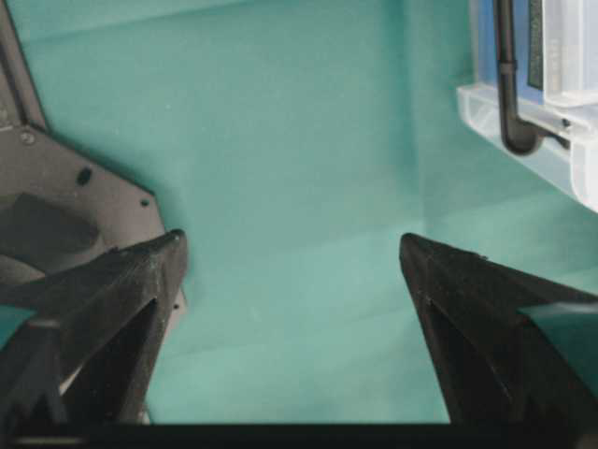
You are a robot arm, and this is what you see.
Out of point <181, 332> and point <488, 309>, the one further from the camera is point <181, 332>.
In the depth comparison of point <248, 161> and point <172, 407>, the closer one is point <248, 161>.
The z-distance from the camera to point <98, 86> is 377 mm.
